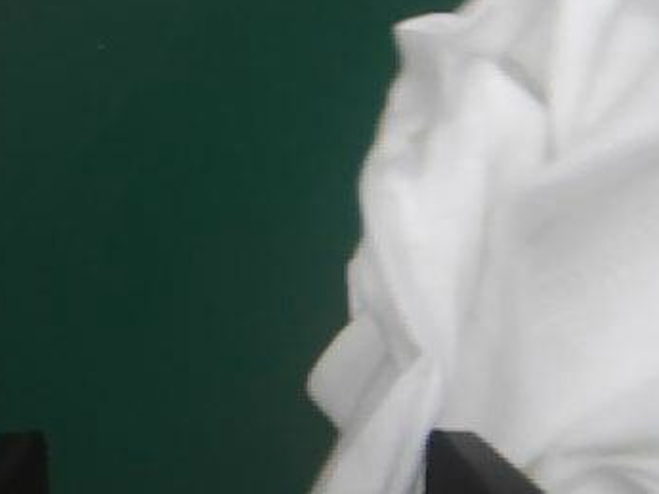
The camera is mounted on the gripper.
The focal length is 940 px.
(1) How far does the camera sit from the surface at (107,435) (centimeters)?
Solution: Its depth is about 31.9cm.
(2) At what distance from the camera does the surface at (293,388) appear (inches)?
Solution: Roughly 10.8in.
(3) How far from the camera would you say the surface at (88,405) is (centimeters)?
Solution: Depth: 32.9cm.
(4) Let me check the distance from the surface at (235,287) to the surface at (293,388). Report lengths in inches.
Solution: It's about 1.7in.
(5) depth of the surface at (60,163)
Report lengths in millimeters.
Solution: About 381mm.
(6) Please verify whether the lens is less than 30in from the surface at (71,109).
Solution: Yes.
